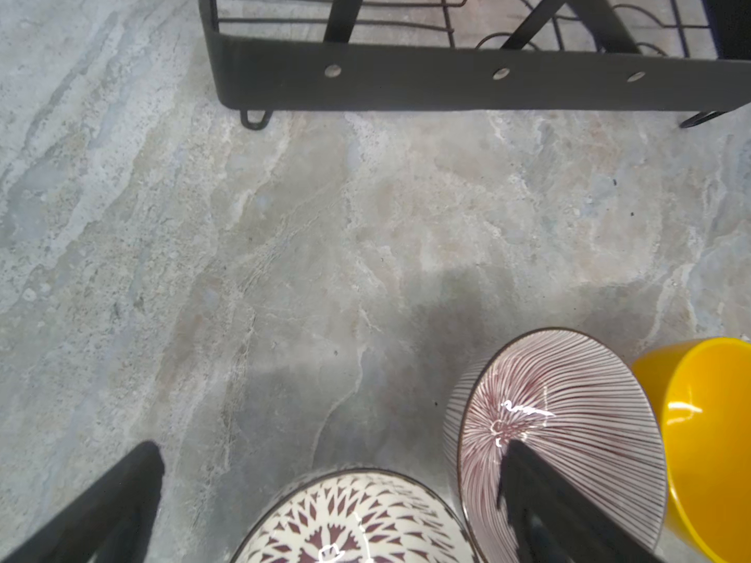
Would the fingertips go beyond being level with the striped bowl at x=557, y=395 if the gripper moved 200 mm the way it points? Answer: yes
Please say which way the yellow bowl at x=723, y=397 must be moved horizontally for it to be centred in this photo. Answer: left
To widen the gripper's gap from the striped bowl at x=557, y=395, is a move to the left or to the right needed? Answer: left
